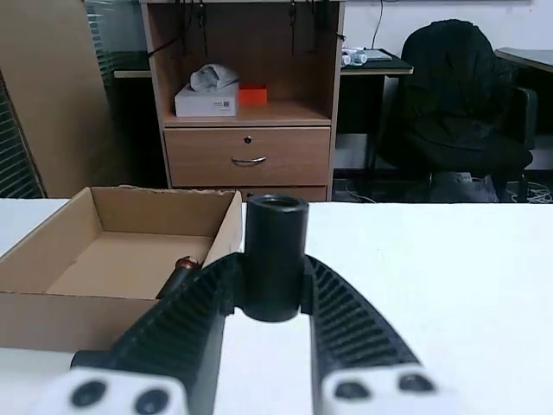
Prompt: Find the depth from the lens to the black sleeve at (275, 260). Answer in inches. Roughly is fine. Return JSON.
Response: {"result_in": 5}

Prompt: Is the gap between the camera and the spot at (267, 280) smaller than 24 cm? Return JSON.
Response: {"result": true}

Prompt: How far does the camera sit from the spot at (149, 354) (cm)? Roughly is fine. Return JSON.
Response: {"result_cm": 8}

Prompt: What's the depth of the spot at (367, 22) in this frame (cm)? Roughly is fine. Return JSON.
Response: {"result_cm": 179}

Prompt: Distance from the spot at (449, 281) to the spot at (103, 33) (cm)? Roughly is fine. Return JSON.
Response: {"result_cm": 168}

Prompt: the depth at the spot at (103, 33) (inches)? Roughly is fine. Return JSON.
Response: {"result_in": 61}

